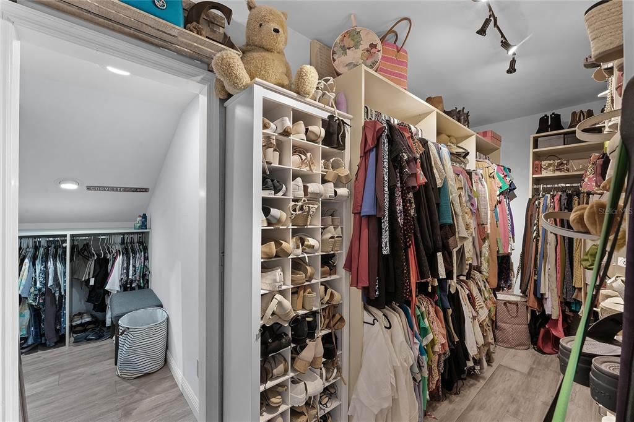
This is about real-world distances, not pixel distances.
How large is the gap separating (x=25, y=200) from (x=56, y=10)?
2562 mm

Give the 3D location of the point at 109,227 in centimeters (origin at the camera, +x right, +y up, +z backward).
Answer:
(-251, -20, -336)

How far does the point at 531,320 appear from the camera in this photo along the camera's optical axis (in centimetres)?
300

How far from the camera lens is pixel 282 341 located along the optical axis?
135 centimetres

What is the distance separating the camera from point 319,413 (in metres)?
1.52

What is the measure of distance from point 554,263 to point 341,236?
2445 mm

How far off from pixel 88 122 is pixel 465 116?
11.0 feet

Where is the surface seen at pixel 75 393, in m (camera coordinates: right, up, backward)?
(-1.87, -1.42, -2.15)

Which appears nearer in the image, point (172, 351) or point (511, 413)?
point (511, 413)

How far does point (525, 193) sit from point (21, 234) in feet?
18.1

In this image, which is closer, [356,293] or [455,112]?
[356,293]

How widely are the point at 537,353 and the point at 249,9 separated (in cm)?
381

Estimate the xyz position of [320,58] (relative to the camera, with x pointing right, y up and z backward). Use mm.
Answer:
(23, 1023, -1856)

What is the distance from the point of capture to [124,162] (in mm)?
2664

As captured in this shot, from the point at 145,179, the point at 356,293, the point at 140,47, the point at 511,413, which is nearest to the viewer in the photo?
the point at 140,47

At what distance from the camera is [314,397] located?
1530 mm

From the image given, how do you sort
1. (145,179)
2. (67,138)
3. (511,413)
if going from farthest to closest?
1. (145,179)
2. (67,138)
3. (511,413)

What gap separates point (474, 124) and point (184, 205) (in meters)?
3.63

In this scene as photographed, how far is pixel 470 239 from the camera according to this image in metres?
2.23

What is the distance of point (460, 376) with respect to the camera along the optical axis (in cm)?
216

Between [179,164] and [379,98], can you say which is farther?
[179,164]

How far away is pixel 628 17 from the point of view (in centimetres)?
35

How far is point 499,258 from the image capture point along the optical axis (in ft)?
9.95
